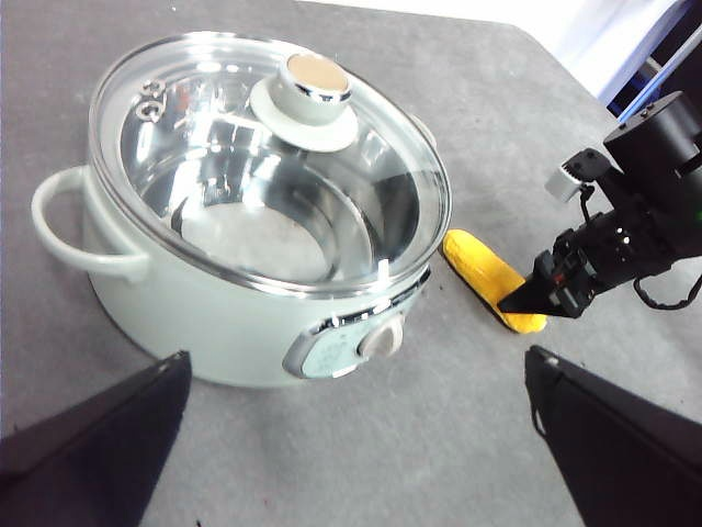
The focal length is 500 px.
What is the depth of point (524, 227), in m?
0.620
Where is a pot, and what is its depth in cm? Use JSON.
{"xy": [267, 203], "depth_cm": 45.8}
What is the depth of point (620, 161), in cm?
37.0
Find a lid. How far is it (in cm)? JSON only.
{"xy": [261, 161], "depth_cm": 43.6}
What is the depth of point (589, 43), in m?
1.263
